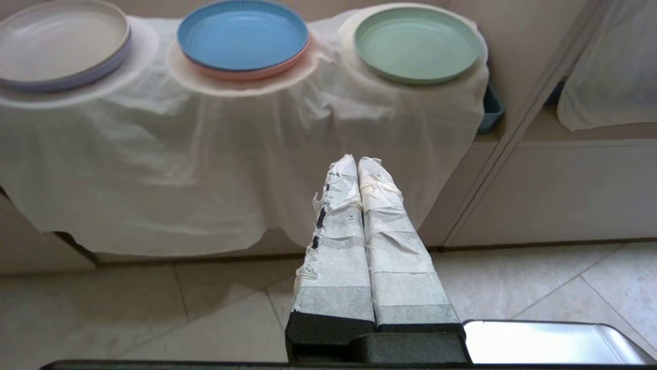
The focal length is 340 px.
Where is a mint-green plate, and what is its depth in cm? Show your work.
Location: (418, 43)
Endpoints: (355, 39), (484, 53)
Apparent size = √((484 − 355)² + (53 − 39)²) = 130 px
True size ≈ 20.6 cm
Depth = focal length × true size ÷ apparent size = 340 × 20.6 ÷ 130 = 53.9 cm
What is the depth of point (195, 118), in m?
0.47
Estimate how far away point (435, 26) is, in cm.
58.4
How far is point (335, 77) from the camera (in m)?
0.51
